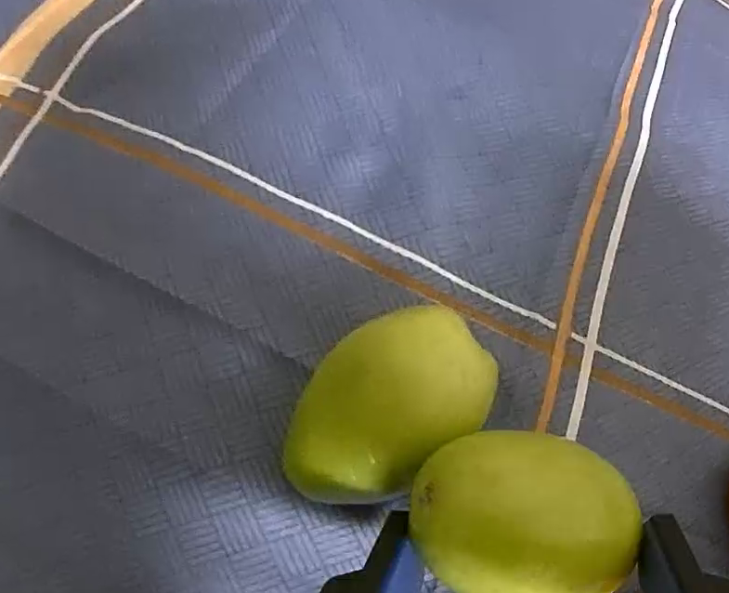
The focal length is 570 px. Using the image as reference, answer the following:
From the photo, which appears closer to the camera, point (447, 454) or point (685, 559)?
point (685, 559)

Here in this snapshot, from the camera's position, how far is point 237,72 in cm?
18.1

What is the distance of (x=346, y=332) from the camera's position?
155mm

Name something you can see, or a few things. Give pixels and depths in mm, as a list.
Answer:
- green fruit (529, 521): 92 mm
- blue counter (328, 94): 181 mm

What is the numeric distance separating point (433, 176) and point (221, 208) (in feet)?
0.213

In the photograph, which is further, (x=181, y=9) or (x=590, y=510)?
(x=181, y=9)

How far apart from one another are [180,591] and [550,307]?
0.132 m

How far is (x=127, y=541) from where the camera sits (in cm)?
13.1

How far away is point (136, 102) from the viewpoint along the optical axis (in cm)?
17.4

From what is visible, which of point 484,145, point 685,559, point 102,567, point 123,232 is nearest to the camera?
point 685,559

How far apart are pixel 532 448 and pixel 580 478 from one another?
0.45 inches

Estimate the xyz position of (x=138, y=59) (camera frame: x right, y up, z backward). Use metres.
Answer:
(-0.084, 0.084, -0.180)

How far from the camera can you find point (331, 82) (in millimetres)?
183

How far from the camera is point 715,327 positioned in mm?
168

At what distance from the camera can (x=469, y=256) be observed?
167mm

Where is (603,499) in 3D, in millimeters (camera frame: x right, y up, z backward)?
(43, -38, -94)

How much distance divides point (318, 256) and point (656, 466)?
118 millimetres

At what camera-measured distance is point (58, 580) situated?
0.125 metres
